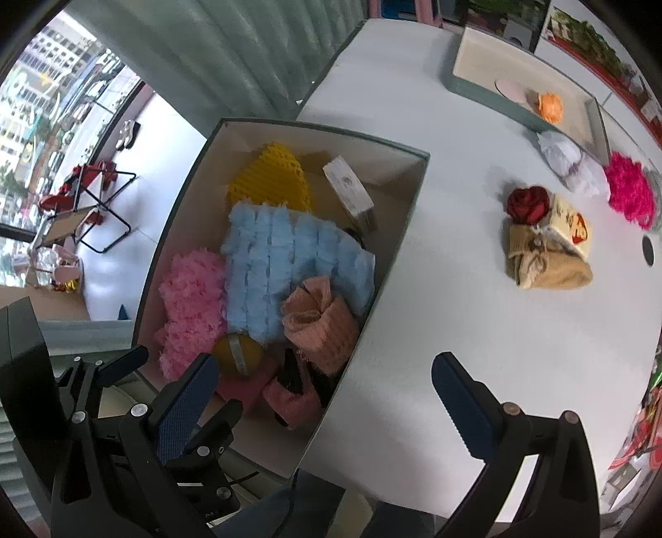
[request] How far away from the viewer does the spot at (387, 239) sit? Report lengths in centimetres. Round it.
[reply] 25
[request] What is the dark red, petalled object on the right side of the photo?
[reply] A rose-like flower
[request] When you look at this photo, can you tell me which of the two, the white table seen at (435, 315) or the spot at (500, 419), is positioned farther away from the camera that took it?
[reply] white table seen at (435, 315)
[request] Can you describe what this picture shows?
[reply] A wide-angle view past black gripper jaws shows an open box of colourful soft items on a white table, with more small items beside it and a window looking out over a city.
[request] Is the spot at (516, 157) farther from the camera than the spot at (396, 73)? (Y/N)
[reply] N
[request] What's the camera's distance to the spot at (411, 290)? Report lengths in centimetres. Round it.
[reply] 24
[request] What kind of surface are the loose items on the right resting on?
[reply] A white tabletop
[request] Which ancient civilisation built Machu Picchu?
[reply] The Inca civilisation built Machu Picchu in the 15th century.
